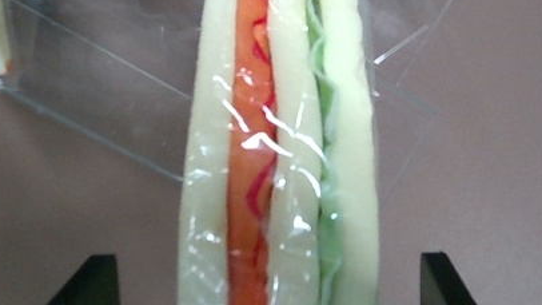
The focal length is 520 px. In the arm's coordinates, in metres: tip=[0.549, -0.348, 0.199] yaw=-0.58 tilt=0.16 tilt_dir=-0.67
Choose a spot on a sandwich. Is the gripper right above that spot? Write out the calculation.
Sandwich: pixel (281, 202)
Going straight down, the gripper lands at: (273, 257)
Offset right in the picture: about 0.000 m
Offset up in the picture: about 0.027 m
Picture right, in the arm's axes = (cos(yaw), sin(yaw)) = (cos(-0.58), sin(-0.58)) = (0.836, -0.548)
Picture up, in the arm's axes = (-sin(yaw), cos(yaw)) = (0.548, 0.836)
Move = offset right * picture right + offset up * picture up = 0.000 * (0.836, -0.548) + 0.027 * (0.548, 0.836) = (0.015, 0.023) m
New position = tip + move = (0.549, -0.348) + (0.015, 0.023) = (0.564, -0.325) m
Distance to move = sqrt(0.015^2 + 0.023^2) = 0.027 m
Lined up (within 0.02 m)? 0.027 >= 0.02, so no
